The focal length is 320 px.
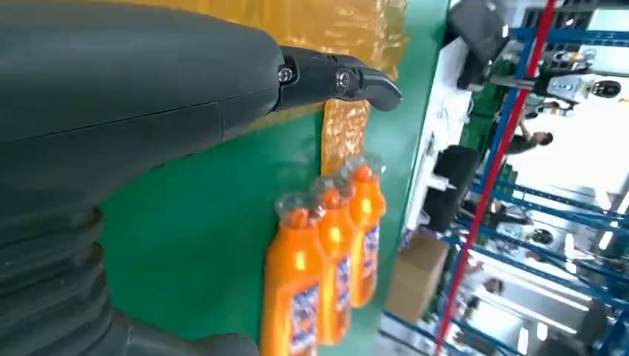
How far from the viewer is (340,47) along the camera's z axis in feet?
1.317

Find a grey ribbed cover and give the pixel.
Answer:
(51,289)

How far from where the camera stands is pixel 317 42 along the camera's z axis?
36.3 centimetres

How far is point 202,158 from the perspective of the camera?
0.957 ft

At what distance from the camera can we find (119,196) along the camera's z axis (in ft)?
0.781
